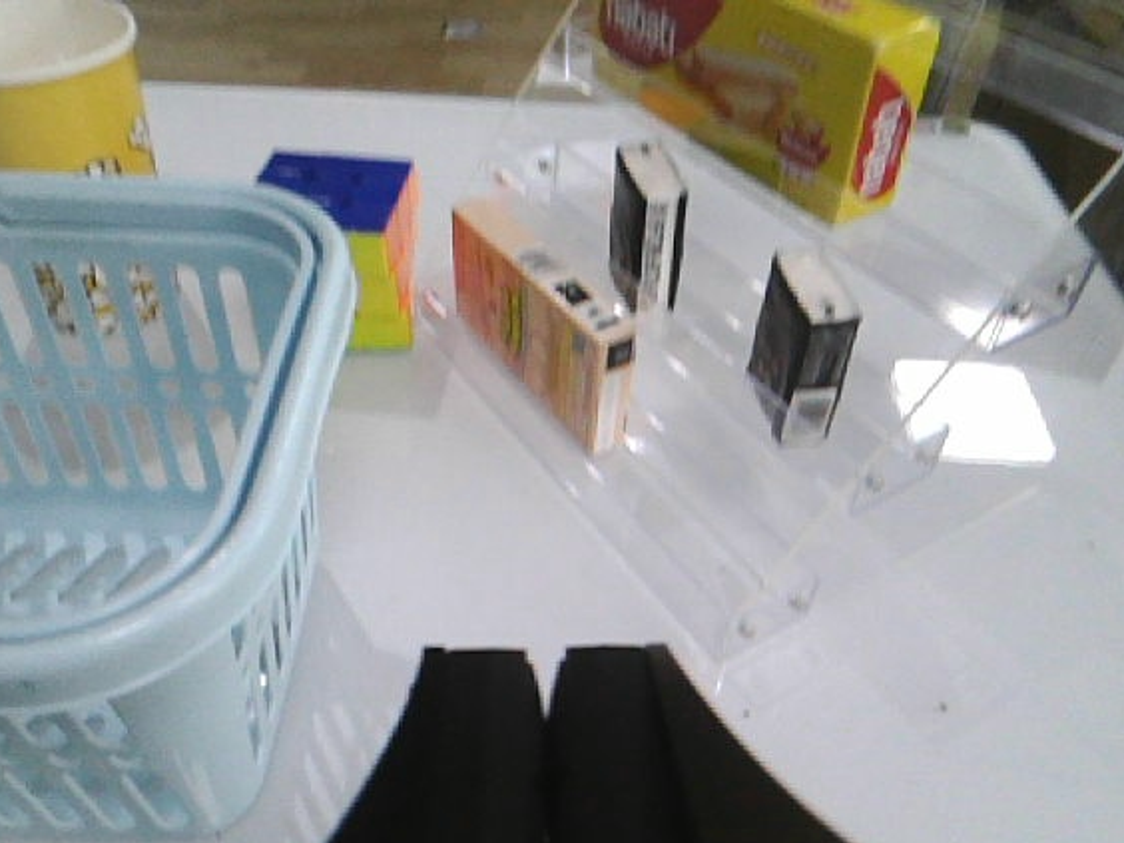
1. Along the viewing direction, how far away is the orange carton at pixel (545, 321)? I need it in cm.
Roughly 52.2 centimetres.
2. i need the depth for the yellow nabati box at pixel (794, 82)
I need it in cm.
I'd say 43.4 centimetres.
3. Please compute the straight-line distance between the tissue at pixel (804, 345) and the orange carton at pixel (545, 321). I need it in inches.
It's about 6.3 inches.
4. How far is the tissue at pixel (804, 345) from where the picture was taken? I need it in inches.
I'd estimate 15.9 inches.
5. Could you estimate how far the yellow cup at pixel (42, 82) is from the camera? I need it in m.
Approximately 0.486 metres.
